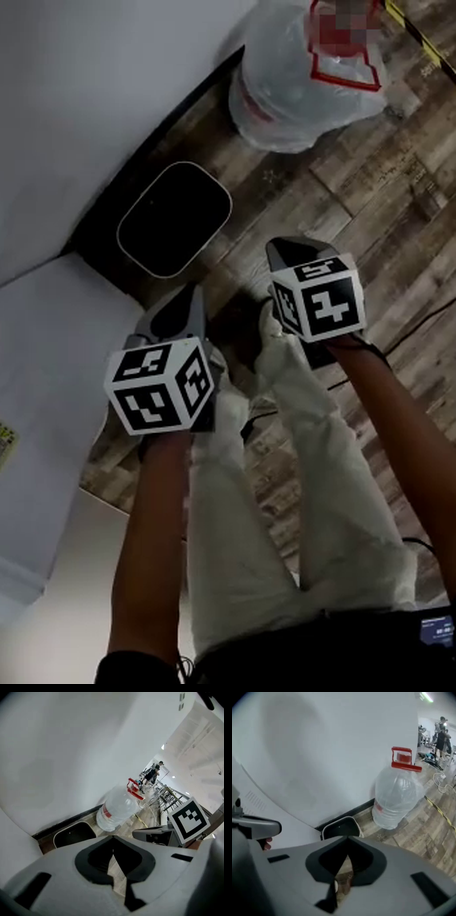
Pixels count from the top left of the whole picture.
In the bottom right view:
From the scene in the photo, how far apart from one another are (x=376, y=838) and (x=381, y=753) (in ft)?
2.017

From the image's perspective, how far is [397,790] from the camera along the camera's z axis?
22.9 cm

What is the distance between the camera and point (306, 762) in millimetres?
248

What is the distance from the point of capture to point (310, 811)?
443 millimetres

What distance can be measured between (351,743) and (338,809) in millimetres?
446

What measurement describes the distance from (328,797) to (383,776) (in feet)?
1.108

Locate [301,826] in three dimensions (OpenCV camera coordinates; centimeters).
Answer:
(-32.3, 16.8, 44.5)

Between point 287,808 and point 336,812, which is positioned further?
point 336,812

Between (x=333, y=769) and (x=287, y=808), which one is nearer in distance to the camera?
(x=333, y=769)

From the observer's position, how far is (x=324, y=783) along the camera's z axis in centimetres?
34.6

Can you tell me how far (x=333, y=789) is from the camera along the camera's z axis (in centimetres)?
38.9

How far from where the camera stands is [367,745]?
259 millimetres

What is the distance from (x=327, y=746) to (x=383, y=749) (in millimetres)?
327

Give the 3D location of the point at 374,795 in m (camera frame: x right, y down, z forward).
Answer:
(0.271, -0.077, 0.550)

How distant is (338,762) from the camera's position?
0.292m

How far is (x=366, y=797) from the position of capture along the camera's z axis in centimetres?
53.2

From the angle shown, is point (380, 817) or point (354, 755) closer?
point (354, 755)

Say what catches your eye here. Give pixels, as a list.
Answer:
- red carry handle [406,767]
